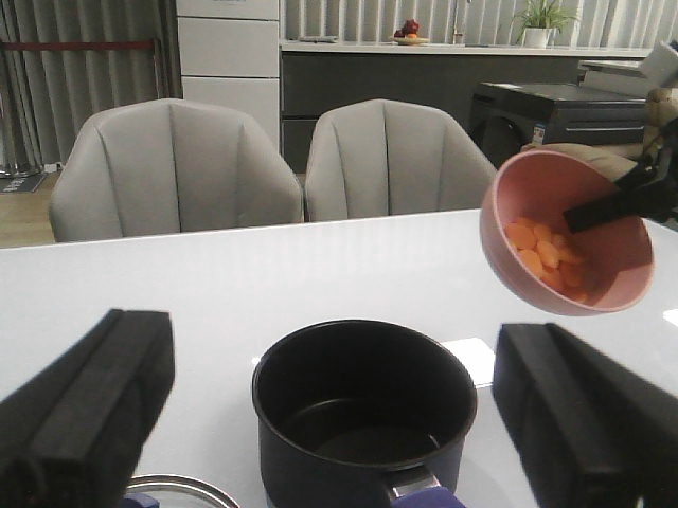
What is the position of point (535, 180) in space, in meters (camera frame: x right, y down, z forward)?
(0.157, -0.040, 0.419)

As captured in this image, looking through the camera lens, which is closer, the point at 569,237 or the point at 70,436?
the point at 70,436

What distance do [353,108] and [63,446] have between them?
4.104ft

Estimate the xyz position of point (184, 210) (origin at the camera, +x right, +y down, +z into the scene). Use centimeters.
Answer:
(-34.5, -4.5, 115.7)

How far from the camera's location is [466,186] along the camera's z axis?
1.248m

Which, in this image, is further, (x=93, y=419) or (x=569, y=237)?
(x=569, y=237)

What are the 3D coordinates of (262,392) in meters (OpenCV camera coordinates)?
(-0.061, 0.127, 0.409)

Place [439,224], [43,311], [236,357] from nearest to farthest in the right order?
[236,357]
[43,311]
[439,224]

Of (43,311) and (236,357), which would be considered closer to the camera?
(236,357)

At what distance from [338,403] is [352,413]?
0.057 ft

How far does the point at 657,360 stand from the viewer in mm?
591

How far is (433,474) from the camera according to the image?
0.335 m

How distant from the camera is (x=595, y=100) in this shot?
2.017 m

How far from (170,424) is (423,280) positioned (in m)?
0.404

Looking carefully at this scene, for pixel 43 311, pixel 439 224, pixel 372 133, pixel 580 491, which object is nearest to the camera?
pixel 580 491

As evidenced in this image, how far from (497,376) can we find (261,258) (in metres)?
0.706

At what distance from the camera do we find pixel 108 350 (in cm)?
9.7

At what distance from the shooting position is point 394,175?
50.81 inches

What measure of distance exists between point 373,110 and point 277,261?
0.628m

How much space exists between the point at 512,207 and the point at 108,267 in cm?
58.1

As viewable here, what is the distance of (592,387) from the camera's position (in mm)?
85

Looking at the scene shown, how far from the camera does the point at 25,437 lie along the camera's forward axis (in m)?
0.075

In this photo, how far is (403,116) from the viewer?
50.83 inches
